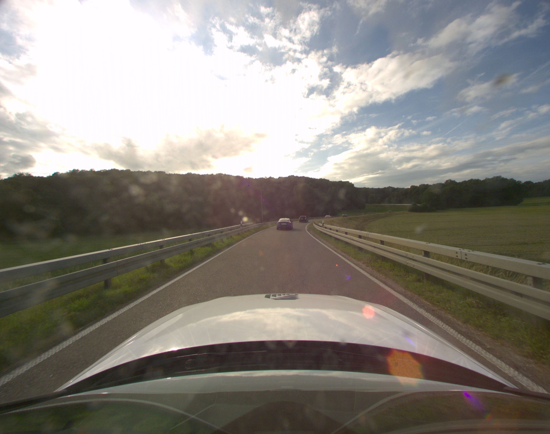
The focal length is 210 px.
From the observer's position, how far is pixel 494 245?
3239 cm

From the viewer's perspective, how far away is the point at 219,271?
6.41 meters

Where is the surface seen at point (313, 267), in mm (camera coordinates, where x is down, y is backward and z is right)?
(1634, -6521, 1091)

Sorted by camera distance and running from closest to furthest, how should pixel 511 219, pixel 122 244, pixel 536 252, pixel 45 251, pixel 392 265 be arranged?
1. pixel 392 265
2. pixel 536 252
3. pixel 45 251
4. pixel 122 244
5. pixel 511 219

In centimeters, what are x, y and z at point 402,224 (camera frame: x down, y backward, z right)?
(290, -7311, 4385)

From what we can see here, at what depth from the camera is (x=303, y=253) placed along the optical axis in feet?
30.3

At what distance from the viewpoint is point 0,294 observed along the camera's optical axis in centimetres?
268

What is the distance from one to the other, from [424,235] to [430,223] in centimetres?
2715

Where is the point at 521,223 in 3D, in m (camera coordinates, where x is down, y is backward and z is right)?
(2.01, -56.73, 66.98)

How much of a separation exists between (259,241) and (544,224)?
78093 millimetres

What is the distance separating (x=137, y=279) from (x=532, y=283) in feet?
24.9

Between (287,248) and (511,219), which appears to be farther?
(511,219)

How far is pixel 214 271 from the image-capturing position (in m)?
6.42

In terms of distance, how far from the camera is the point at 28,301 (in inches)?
108

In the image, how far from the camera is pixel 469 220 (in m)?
72.8

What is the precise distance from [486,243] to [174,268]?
4719 cm

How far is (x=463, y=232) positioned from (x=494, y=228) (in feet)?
36.0

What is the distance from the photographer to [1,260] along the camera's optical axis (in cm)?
3521

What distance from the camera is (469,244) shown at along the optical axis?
3470 cm

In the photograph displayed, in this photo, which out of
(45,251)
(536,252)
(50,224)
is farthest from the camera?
(50,224)

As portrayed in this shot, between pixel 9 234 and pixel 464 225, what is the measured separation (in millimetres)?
144332

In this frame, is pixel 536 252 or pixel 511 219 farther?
pixel 511 219

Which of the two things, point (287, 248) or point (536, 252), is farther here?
point (536, 252)
